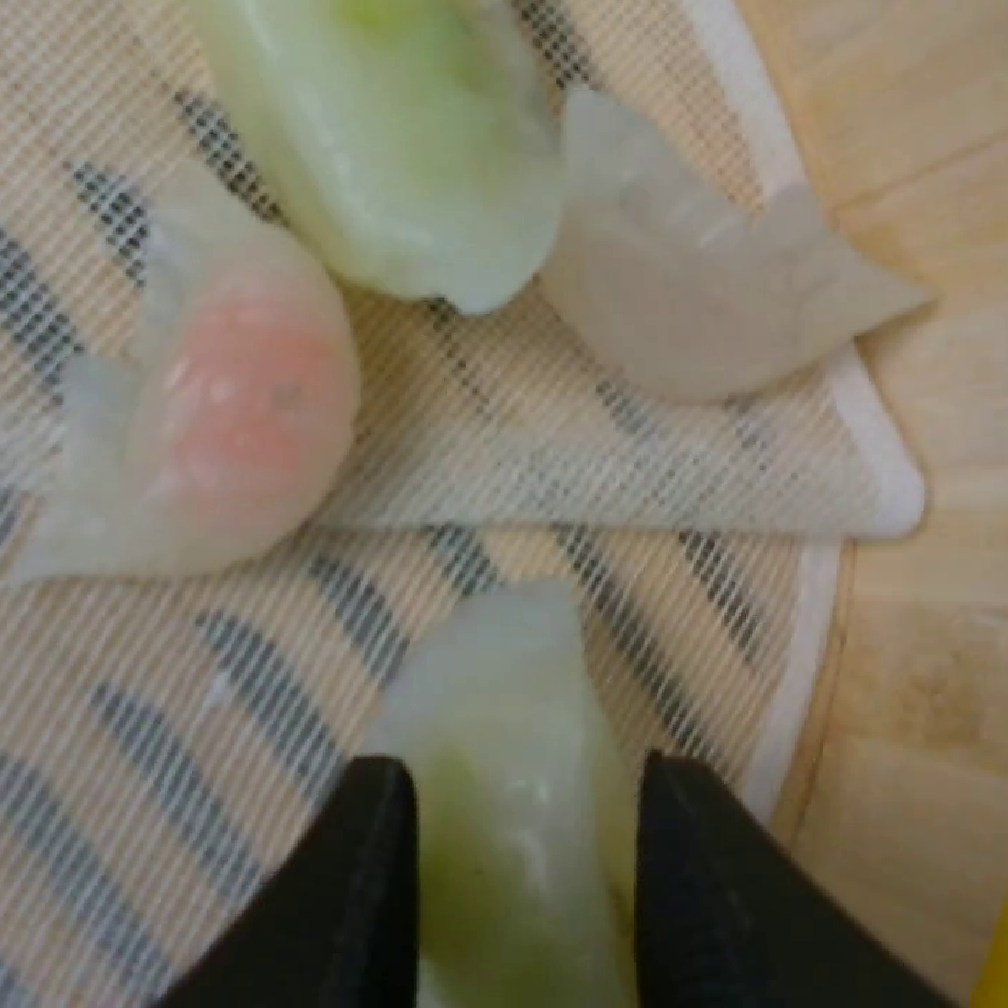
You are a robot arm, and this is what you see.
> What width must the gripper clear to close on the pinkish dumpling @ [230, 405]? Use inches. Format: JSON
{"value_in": 1.2}
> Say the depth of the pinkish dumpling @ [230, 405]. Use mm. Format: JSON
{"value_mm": 132}
